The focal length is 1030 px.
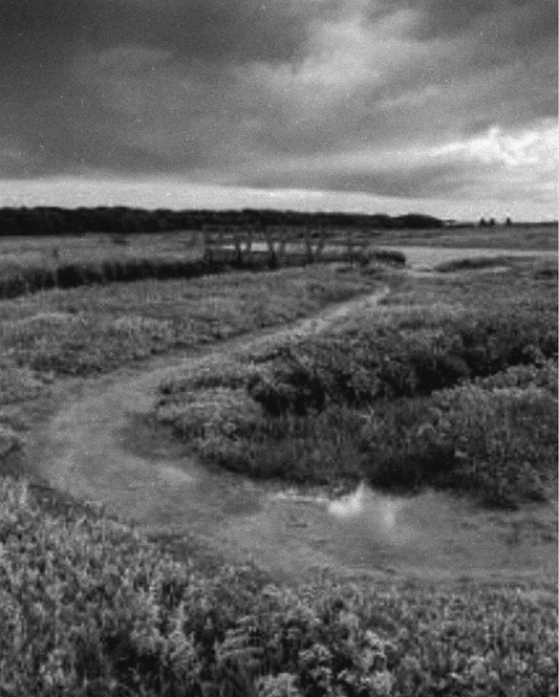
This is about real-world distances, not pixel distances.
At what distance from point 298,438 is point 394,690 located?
12244 mm

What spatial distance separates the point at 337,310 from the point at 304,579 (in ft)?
117

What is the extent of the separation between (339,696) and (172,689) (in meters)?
1.32

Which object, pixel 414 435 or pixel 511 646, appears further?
pixel 414 435

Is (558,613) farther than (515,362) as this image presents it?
No

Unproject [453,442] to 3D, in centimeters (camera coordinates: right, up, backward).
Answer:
(327, -177, -1933)

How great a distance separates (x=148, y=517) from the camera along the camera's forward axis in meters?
15.6

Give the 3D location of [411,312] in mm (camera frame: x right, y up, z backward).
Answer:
(4878, 1316, -37969)

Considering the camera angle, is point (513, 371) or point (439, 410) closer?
point (439, 410)

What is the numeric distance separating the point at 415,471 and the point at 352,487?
1302 millimetres

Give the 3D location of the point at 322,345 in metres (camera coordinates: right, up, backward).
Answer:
(1.19, 0.09, -28.36)

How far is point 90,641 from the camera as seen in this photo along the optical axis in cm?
843

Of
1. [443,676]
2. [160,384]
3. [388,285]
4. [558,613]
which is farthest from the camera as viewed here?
[388,285]

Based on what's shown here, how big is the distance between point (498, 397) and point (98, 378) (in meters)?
10.8

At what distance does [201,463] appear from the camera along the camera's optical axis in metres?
18.9

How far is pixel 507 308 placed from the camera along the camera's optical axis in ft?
126

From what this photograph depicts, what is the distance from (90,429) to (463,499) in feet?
27.1

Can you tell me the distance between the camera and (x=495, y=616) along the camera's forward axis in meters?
10.3

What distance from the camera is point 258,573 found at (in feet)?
41.4

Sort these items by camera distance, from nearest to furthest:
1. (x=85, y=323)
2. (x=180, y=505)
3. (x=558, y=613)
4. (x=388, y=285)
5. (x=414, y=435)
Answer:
1. (x=558, y=613)
2. (x=180, y=505)
3. (x=414, y=435)
4. (x=85, y=323)
5. (x=388, y=285)

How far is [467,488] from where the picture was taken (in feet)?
57.8

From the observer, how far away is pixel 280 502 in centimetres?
1670

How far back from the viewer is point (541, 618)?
35.4 ft
